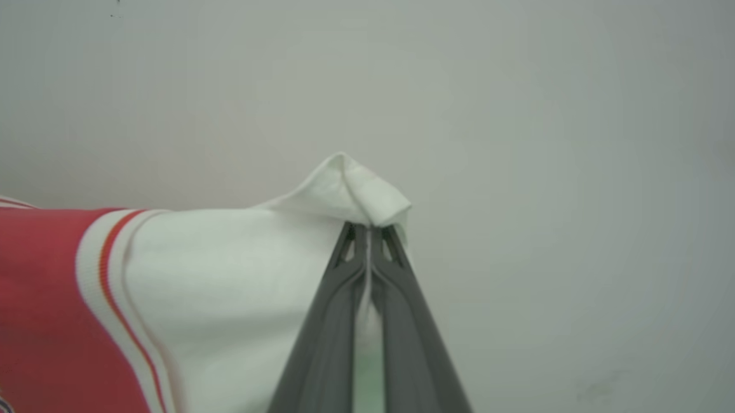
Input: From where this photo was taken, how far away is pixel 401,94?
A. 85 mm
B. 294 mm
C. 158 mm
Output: B. 294 mm
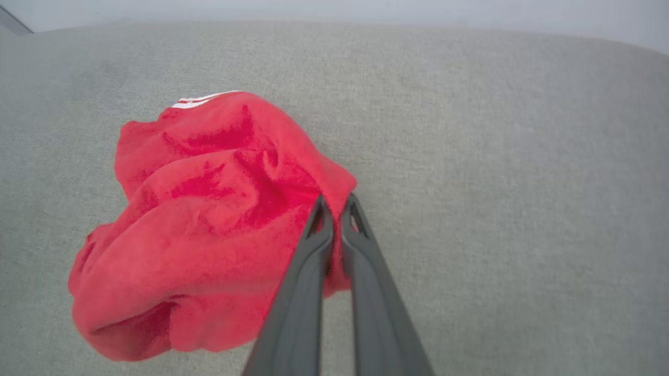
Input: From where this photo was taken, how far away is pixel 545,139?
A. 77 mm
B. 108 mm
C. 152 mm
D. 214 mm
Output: D. 214 mm
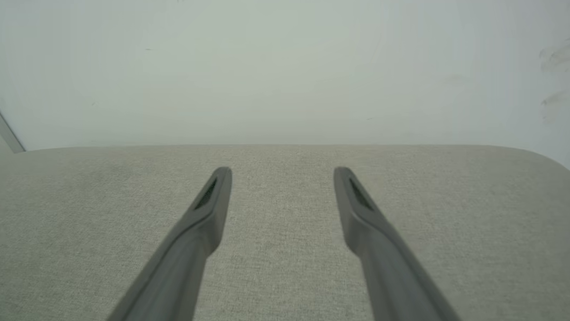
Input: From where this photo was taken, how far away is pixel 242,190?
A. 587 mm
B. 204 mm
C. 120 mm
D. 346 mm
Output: D. 346 mm
